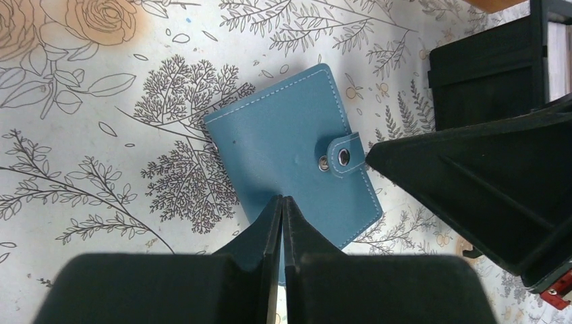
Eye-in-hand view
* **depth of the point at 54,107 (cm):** 12.0
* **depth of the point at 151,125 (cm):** 13.9
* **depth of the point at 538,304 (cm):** 36.4
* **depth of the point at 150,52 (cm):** 13.8
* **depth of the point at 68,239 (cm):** 12.4
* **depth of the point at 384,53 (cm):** 21.6
